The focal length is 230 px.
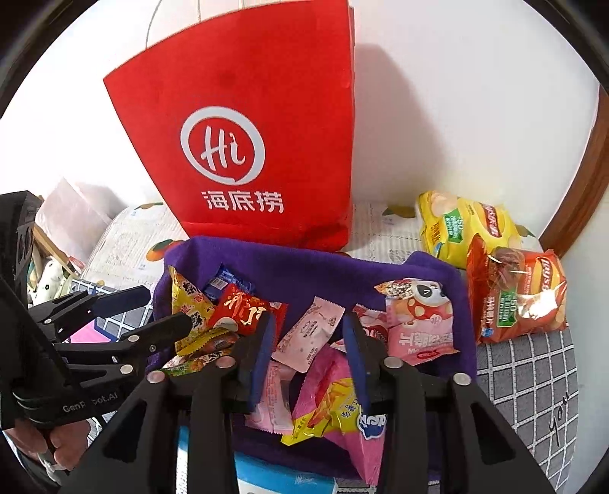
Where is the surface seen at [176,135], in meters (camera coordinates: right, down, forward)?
(-0.119, -0.111, 0.165)

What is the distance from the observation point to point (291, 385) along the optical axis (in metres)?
0.190

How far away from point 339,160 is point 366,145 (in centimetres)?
13.7

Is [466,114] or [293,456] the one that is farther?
[466,114]

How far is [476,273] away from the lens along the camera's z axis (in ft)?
0.679

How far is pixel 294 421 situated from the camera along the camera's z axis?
16.2cm

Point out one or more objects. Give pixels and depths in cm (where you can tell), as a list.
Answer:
- pale pink sachet (308, 334): 20.2 cm
- orange chip bag (522, 293)
- yellow chip bag (464, 224): 23.8 cm

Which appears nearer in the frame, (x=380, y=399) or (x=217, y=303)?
(x=380, y=399)

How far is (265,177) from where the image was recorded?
0.198m

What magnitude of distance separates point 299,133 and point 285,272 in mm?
149

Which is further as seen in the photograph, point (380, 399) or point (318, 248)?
point (318, 248)

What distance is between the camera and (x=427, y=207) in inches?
10.76

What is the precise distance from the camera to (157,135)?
165 millimetres

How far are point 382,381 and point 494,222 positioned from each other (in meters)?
0.293

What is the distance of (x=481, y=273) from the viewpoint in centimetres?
20.1

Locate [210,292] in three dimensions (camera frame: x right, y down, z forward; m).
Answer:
(-0.112, 0.039, 0.248)

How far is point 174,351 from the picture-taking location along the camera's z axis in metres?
0.214

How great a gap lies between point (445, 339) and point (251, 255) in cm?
21.9
